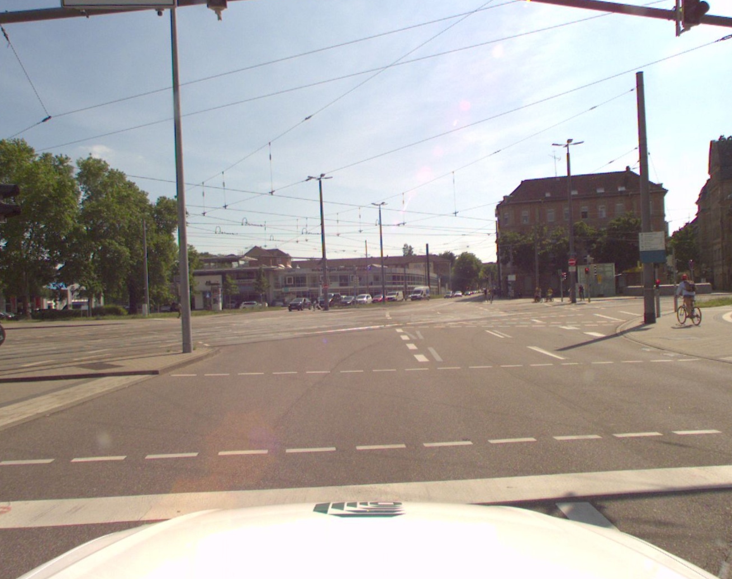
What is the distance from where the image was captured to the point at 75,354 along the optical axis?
16.7 m

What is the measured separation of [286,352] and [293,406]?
794 centimetres

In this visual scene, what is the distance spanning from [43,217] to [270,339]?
153 ft

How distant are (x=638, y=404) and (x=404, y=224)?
2503 cm

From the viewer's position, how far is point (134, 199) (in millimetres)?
71842

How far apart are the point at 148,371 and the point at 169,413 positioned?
4.15 m

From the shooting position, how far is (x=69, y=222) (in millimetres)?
56848

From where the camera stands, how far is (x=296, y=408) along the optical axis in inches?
297

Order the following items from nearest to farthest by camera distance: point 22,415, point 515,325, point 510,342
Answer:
1. point 22,415
2. point 510,342
3. point 515,325

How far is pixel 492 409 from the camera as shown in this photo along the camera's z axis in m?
7.15

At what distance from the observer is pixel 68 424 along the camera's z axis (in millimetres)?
6755

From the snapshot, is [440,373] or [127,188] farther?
[127,188]

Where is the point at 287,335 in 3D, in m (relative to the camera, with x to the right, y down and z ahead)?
(-3.10, 1.79, 21.19)

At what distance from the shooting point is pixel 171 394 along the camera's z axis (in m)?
8.72

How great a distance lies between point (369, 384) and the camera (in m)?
9.67

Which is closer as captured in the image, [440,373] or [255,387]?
[255,387]

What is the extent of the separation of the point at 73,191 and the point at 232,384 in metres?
63.5

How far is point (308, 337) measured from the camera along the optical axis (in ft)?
66.7

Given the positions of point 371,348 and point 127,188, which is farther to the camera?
point 127,188

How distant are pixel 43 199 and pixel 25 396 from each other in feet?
183

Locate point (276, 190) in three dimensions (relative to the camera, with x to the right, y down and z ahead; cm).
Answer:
(-344, -376, 2084)

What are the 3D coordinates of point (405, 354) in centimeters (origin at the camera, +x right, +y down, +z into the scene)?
(104, 171, 1443)

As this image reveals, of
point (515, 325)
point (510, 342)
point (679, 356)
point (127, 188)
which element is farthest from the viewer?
point (127, 188)
